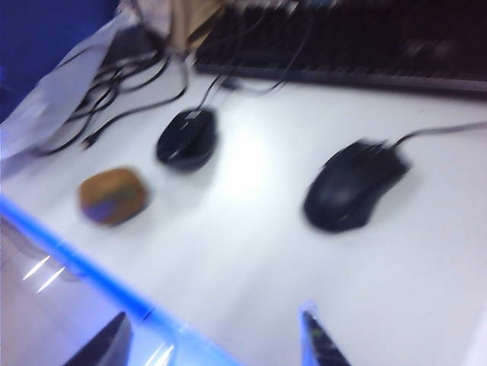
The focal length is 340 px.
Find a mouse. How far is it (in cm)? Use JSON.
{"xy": [358, 175], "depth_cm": 32.5}
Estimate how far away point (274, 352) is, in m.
0.275
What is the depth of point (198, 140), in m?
0.397
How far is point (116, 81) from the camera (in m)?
0.568
